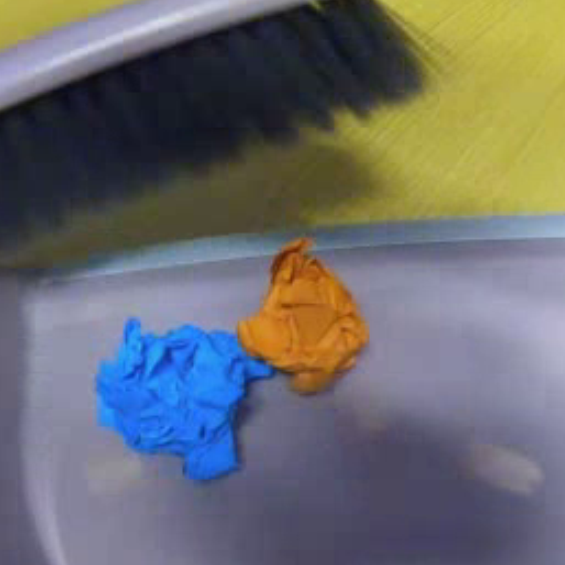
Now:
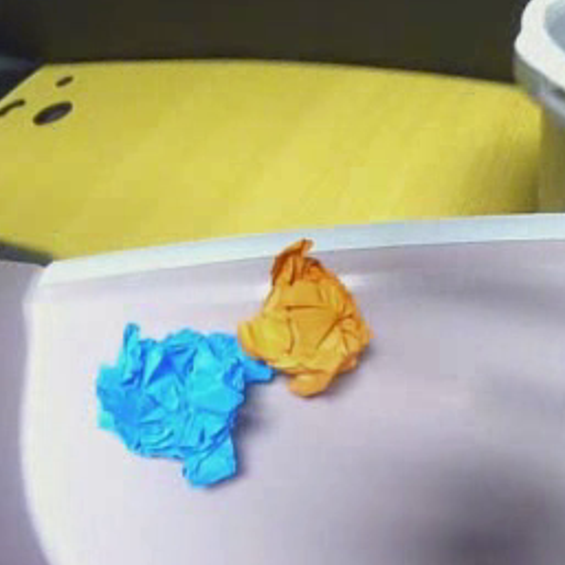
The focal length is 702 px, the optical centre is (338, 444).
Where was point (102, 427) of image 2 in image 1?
moved
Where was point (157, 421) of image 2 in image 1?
moved
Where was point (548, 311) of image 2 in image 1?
moved
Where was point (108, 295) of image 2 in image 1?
moved
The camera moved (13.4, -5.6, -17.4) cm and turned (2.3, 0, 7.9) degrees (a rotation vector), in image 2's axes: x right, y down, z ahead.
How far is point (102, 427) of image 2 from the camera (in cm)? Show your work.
In image 1: it moved, so can't triangulate
Depth by eye ≈ 17.2 cm
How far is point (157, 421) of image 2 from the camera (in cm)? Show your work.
In image 1: it moved, so can't triangulate
Depth by eye ≈ 16.8 cm
